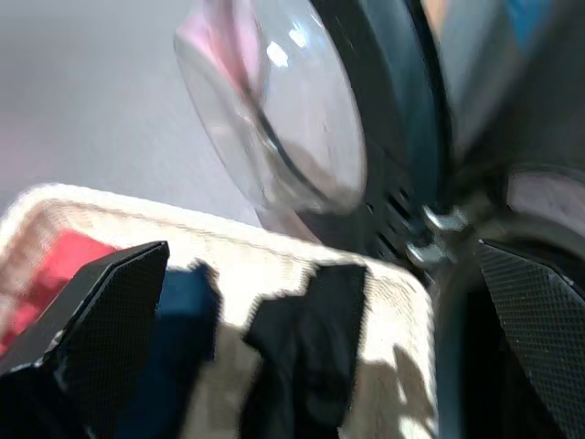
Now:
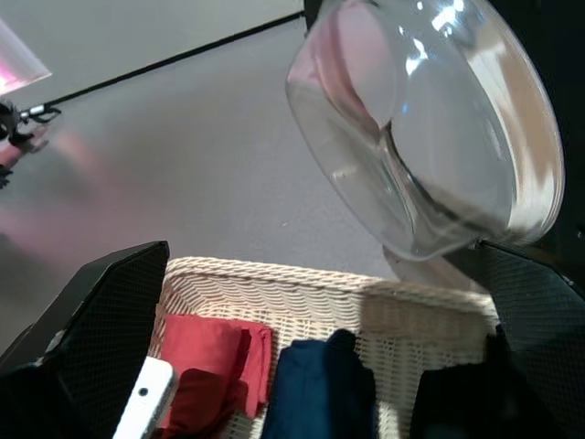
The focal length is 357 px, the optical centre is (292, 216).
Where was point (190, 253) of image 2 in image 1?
[58, 182]
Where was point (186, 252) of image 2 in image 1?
[53, 180]
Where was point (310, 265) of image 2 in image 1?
[186, 208]
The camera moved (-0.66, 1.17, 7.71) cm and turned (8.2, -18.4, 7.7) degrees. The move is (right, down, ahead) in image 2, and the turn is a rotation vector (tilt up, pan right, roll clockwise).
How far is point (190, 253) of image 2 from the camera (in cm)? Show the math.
In image 1: (58, 182)
Lens distortion: small
Without the rotation = (58, 182) rotated by (-8.2, 18.4, -7.7) degrees = (198, 255)
Disparity in x = 198 − 190 = 8 px, too small to triangulate
Depth ≈ 101.0 cm
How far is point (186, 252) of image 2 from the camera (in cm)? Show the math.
In image 1: (53, 180)
Lens distortion: small
Without the rotation = (53, 180) rotated by (-8.2, 18.4, -7.7) degrees = (194, 254)
Disparity in x = 194 − 186 = 8 px, too small to triangulate
Depth ≈ 101.7 cm
